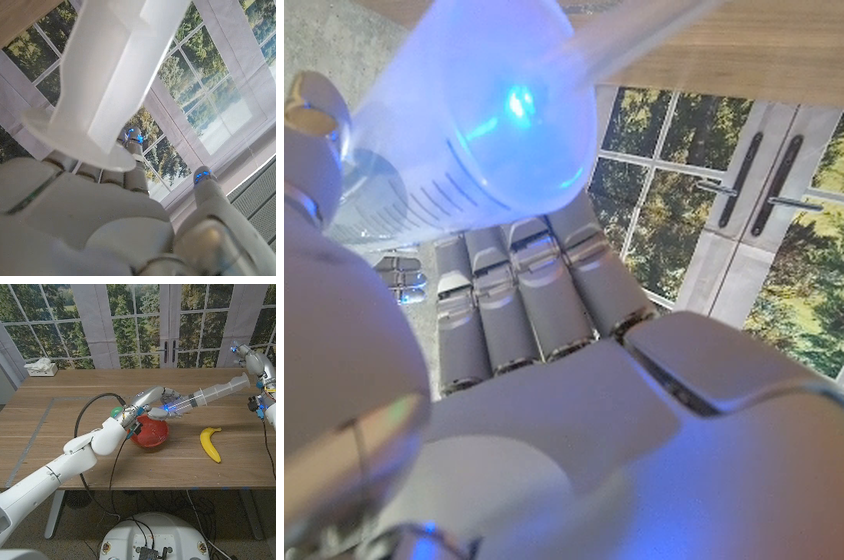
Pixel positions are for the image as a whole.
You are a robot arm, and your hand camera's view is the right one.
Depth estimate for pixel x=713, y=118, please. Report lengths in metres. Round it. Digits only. 0.58
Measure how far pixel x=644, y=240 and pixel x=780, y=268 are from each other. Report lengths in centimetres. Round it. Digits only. 20
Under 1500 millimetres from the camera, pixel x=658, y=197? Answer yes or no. yes
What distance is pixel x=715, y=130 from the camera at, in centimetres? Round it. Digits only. 58
